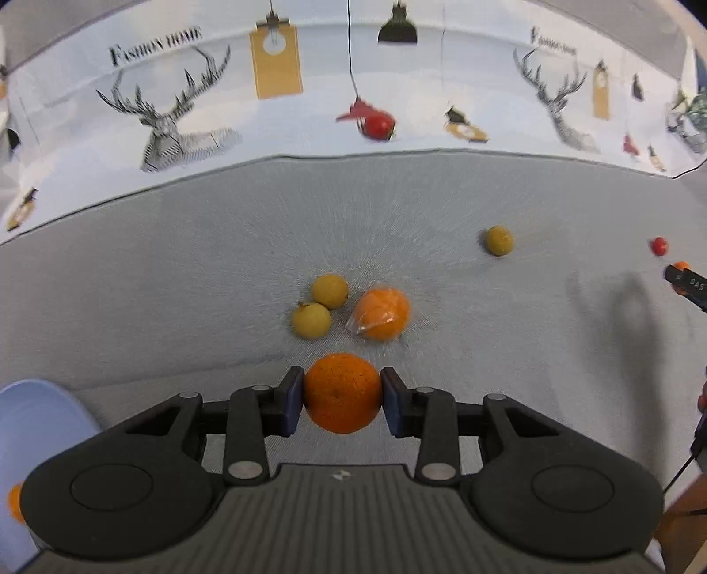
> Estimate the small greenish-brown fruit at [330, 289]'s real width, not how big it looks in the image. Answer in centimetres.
2.5 cm
